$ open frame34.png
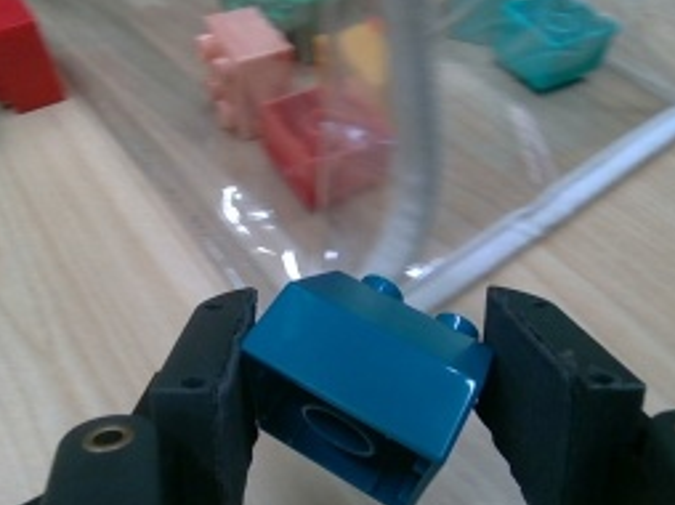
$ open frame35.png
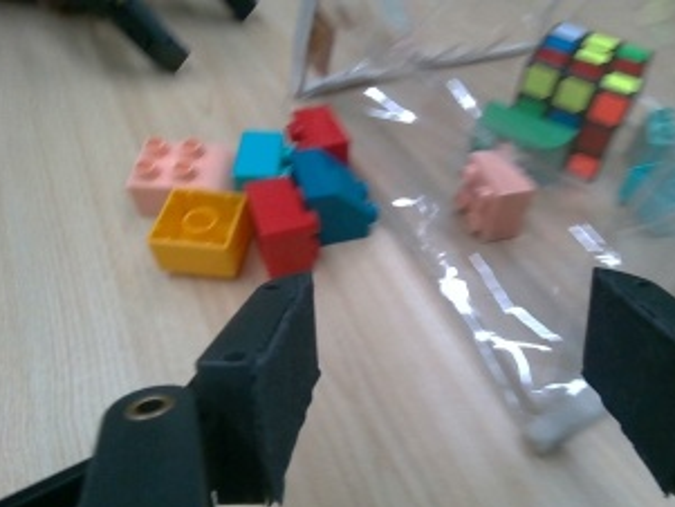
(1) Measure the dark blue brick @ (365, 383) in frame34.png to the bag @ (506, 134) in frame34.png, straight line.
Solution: 16.5 cm
